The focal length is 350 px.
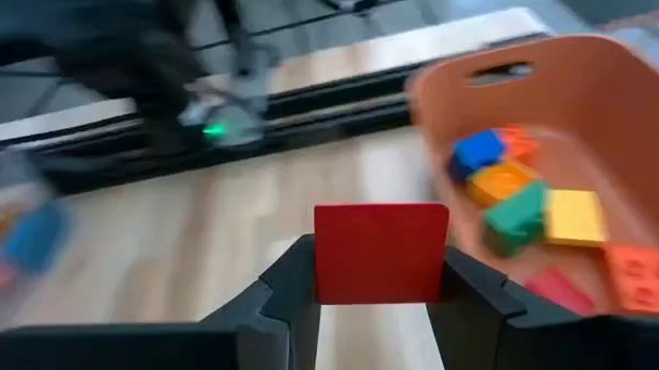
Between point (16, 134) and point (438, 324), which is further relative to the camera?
point (16, 134)

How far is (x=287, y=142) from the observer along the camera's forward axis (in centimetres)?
35.2

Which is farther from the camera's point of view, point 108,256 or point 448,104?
point 108,256

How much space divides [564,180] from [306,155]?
0.715 ft

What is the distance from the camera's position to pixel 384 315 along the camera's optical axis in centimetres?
22.9

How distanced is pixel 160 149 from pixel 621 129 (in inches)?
15.45

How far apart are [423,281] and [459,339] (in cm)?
1.6

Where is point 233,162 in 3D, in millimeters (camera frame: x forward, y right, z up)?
(363, -97, 23)

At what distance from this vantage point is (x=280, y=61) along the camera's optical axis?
1.540 feet

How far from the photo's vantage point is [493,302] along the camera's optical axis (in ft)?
0.209

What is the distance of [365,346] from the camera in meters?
0.218

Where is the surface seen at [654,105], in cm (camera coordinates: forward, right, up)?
(21.1, 20.1, 4.9)

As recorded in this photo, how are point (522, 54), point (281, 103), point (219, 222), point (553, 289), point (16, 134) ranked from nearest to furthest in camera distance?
point (553, 289), point (522, 54), point (219, 222), point (281, 103), point (16, 134)

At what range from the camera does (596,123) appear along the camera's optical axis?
0.851 ft

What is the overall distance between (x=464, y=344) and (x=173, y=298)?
0.256 meters

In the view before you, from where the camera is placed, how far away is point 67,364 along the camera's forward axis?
37mm

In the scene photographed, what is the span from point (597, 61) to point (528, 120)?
0.203 feet

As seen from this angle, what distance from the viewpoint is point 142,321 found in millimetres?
266

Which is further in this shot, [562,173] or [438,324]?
[562,173]

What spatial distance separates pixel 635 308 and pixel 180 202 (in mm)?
348

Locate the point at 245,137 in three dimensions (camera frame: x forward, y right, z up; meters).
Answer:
(0.346, -0.081, 0.046)

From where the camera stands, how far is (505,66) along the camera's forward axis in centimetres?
27.1

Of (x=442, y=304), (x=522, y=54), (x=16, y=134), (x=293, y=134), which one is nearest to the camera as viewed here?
(x=442, y=304)
